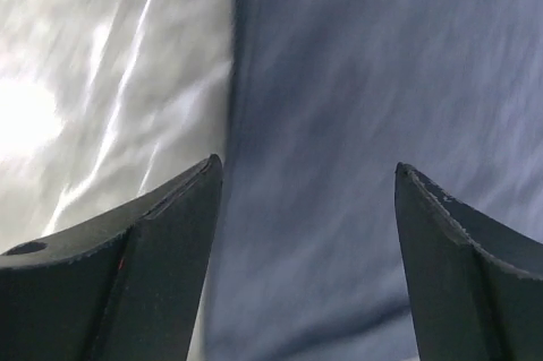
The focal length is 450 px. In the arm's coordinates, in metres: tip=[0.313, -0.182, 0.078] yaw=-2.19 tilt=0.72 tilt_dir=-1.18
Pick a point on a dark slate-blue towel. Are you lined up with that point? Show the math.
Dark slate-blue towel: pixel (460, 13)
Going straight down, the gripper lands at: (254, 119)
Gap right in the image ≈ 0.110 m
Gap up in the image ≈ 0.047 m
Image right, in the arm's axes = (cos(yaw), sin(yaw)) = (cos(-2.19), sin(-2.19)) = (-0.580, -0.814)
Image up, in the arm's axes = (-sin(yaw), cos(yaw)) = (0.814, -0.580)
Move = gap right × image right + gap up × image up = 0.110 × (-0.580, -0.814) + 0.047 × (0.814, -0.580) = (-0.026, -0.117) m
New position = tip + move = (0.313, -0.182) + (-0.026, -0.117) = (0.287, -0.299) m
Distance to move = √((-0.026)² + (-0.117)²) = 0.120 m
Lined up (within 0.02 m)? 0.120 ≥ 0.02, so no
